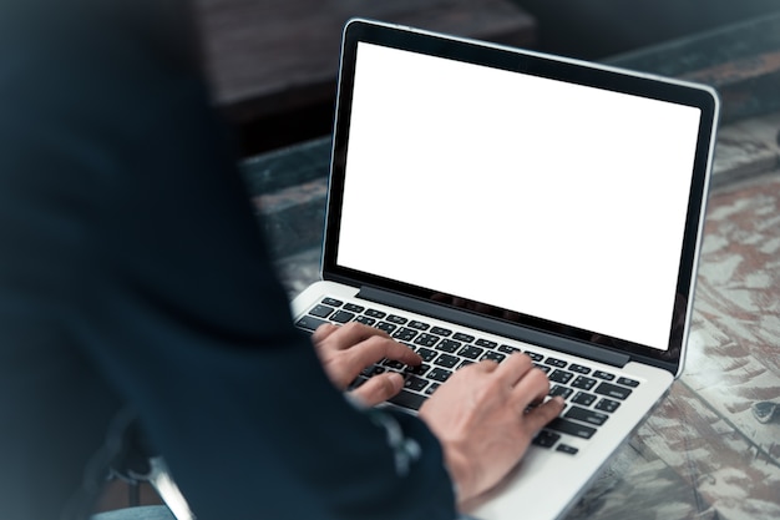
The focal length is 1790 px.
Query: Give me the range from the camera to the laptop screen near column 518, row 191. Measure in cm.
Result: 143 cm.
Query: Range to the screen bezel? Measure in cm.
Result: 140 cm.
